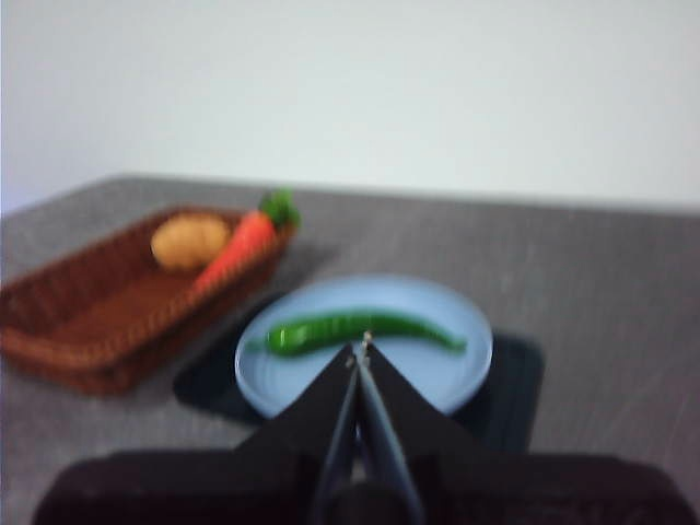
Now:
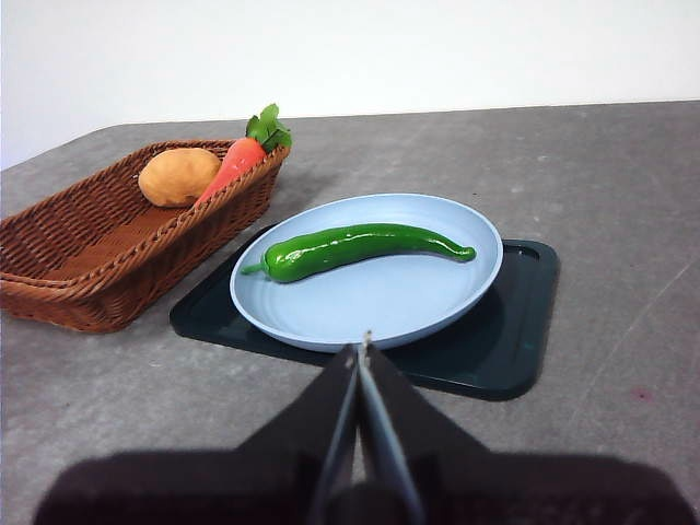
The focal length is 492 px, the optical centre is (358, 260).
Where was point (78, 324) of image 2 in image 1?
[84, 387]
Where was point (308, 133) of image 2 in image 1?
[314, 200]
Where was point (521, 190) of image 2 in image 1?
[511, 281]
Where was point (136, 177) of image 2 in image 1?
[149, 241]
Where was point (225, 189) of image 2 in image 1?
[236, 265]
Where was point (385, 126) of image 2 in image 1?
[387, 202]
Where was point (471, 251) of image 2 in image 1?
[463, 341]
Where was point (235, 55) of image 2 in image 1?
[251, 125]
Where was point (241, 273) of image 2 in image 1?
[245, 350]
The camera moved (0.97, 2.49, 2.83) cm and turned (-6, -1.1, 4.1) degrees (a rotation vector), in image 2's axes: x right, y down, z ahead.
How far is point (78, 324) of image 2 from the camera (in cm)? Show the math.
Same point in image 1: (84, 387)
Lens distortion: small
Without the rotation = (84, 387) rotated by (6, 1.1, -4.1) degrees = (110, 350)
Parallax in x = 110 − 78 = 32 px
Pixels from centre = 110 − 358 = -248 px
Depth = (focal length × move right − pixels from centre × move ahead) / parallax = (492 × 0.97 − (-248) × 2.83) / 32 = (477.24 − (-701.84)) / 32 = 1179.08 / 32 = 36.8 cm
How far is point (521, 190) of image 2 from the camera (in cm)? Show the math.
Same point in image 1: (511, 281)
Lens distortion: small
Without the rotation = (511, 281) rotated by (6, 1.1, -4.1) degrees = (521, 218)
Parallax in y = 218 − 190 = 28 px
Pixels from centre = 218 − 260 = -42 px
Depth = (focal length × move down − pixels from centre × move ahead) / parallax = (492 × 2.49 − (-42) × 2.83) / 28 = (1225.08 − (-118.86)) / 28 = 1343.94 / 28 = 48.0 cm
